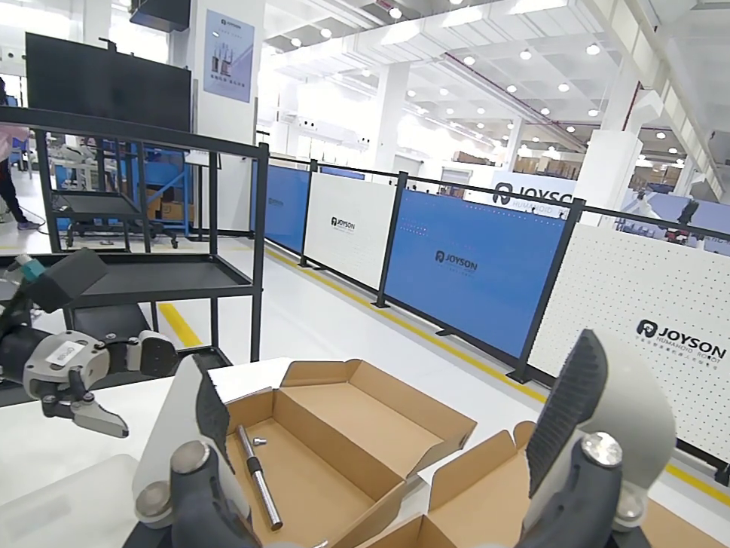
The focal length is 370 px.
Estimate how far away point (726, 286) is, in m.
1.38
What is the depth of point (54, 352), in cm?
33.8
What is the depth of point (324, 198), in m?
3.31
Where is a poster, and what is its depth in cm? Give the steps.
Pixel: (230, 40)
Edge pixels: (226, 96), (230, 18)
Apparent size = √((230 − 226)² + (96 − 18)²) = 78 px
Physical size ≈ 54.6 cm
Depth = focal length × physical size / apparent size = 370 × 54.6 / 78 = 259.0 cm
